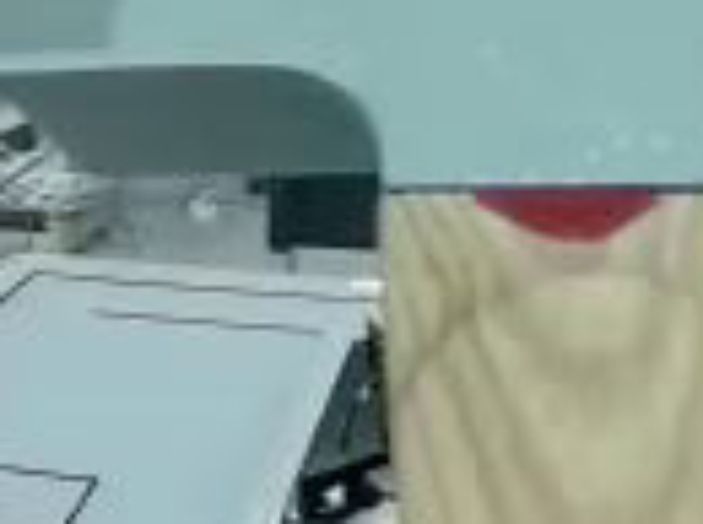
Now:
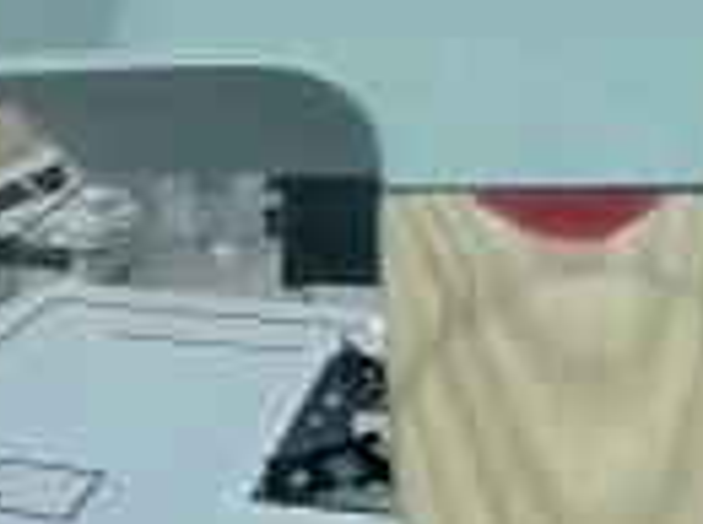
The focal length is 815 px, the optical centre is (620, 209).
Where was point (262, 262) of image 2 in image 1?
[244, 220]
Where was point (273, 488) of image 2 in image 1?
[305, 509]
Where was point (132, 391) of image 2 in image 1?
[124, 380]
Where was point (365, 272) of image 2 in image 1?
[353, 244]
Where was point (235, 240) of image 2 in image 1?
[215, 198]
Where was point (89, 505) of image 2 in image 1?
[81, 517]
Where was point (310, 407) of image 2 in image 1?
[337, 405]
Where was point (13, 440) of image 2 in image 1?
out of view
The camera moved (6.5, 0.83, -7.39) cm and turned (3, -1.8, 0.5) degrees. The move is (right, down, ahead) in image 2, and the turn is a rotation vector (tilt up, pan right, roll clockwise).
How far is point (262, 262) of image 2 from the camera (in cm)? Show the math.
In image 1: (244, 220)
Lens distortion: too large to triangulate
Depth ≈ 316.5 cm
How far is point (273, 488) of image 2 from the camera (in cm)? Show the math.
In image 1: (305, 509)
Lens distortion: too large to triangulate
Depth ≈ 48.6 cm
